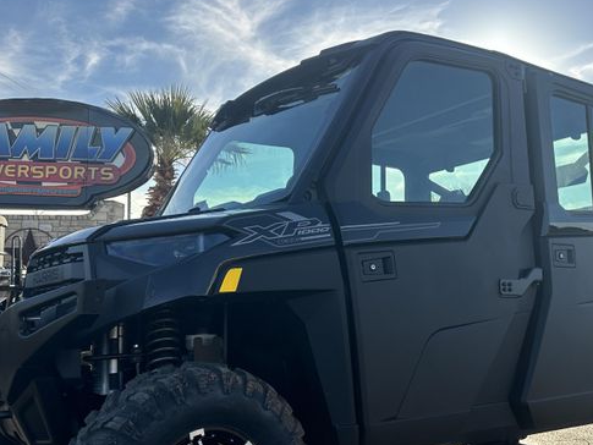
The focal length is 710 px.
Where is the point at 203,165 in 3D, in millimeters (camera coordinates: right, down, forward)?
(-535, -327, 4226)

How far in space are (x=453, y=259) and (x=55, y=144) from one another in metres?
18.8

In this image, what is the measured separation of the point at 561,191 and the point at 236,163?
6.08ft

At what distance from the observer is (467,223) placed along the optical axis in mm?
3480

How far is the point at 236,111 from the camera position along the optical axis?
167 inches

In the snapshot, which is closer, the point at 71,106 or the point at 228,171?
the point at 228,171

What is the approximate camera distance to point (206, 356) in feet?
10.3

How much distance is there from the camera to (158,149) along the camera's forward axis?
21.3 meters

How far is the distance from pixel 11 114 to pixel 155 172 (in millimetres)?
4148

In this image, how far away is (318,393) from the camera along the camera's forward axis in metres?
3.11

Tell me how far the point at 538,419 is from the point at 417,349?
3.22 feet

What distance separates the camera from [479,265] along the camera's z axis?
11.4 feet

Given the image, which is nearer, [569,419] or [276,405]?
[276,405]

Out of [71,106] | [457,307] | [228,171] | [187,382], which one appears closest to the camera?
[187,382]

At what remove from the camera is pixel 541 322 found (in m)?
3.66

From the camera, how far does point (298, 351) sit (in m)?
3.16

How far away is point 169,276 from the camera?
282cm

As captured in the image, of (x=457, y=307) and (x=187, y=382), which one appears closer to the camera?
(x=187, y=382)

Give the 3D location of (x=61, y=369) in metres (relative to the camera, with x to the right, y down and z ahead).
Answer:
(-0.98, 0.62, 3.03)

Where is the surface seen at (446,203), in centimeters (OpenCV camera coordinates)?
(75, -9, 350)

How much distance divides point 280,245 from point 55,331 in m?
0.94

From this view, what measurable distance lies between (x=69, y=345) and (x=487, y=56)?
2568mm

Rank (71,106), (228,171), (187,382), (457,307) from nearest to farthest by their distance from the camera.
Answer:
(187,382)
(457,307)
(228,171)
(71,106)
